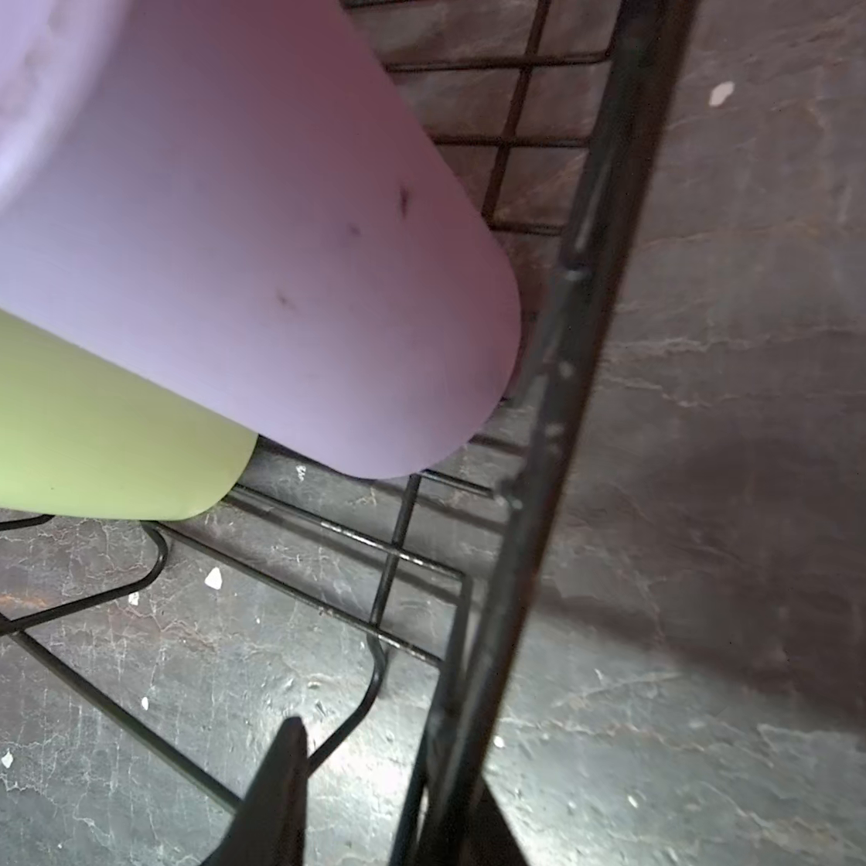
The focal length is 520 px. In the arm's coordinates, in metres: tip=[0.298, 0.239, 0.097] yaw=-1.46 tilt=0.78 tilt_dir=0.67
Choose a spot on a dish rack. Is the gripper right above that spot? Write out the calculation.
Dish rack: at (444, 806)
Where the gripper would land: (484, 664)
Error right in the image ≈ 0.021 m, after correcting for the viewing angle (in raw pixels, the point is left of the landing spot)
Error up in the image ≈ 0.003 m
Image right, in the arm's axes = (cos(yaw), sin(yaw)) = (cos(-1.46), sin(-1.46)) = (0.111, -0.994)
Image up, in the arm's axes = (-sin(yaw), cos(yaw)) = (0.994, 0.111)
Move = error right * image right + error up * image up = 0.021 * (0.111, -0.994) + 0.003 * (0.994, 0.111) = (0.005, -0.021) m
Goal = tip + move = (0.298, 0.239) + (0.005, -0.021) = (0.303, 0.218) m
Length of the move = sqrt(0.005^2 + (-0.021)^2) = 0.022 m
Lined up (within 0.02 m)? 0.022 >= 0.02, so no
